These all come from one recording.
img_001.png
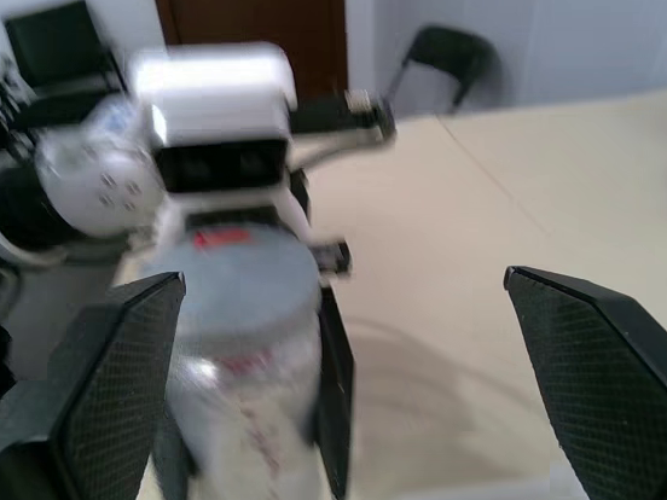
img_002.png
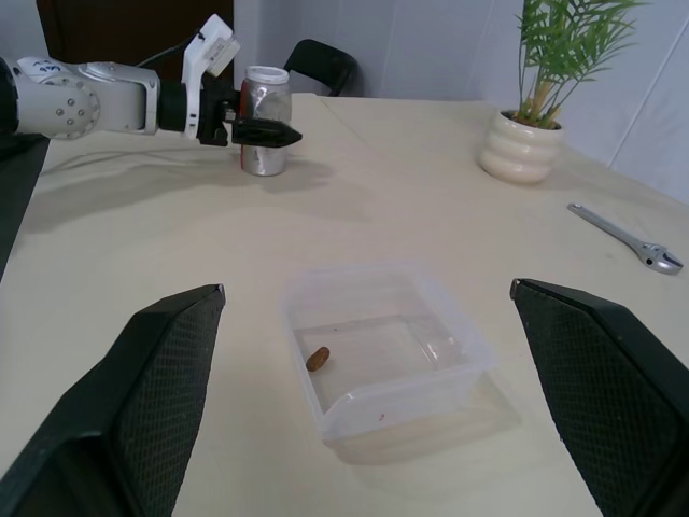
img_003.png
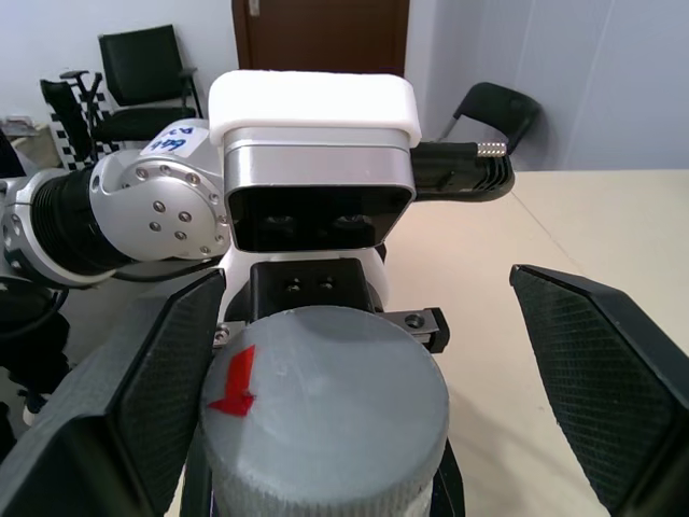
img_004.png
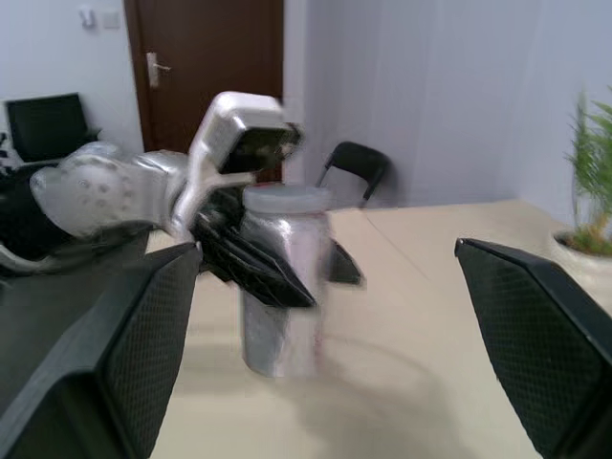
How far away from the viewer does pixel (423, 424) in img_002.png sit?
~0.252 m
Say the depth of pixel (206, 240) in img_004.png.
~0.229 m
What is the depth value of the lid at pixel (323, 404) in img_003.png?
~0.077 m
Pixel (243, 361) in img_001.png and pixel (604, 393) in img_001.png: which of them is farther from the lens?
pixel (243, 361) in img_001.png
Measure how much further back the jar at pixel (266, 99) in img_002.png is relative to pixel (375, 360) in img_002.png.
~0.156 m
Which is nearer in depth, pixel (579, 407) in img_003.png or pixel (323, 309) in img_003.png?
pixel (579, 407) in img_003.png
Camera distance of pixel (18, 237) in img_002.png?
~0.336 m
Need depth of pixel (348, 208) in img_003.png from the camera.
~0.102 m
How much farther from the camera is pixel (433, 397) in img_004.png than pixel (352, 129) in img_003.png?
0.252 m
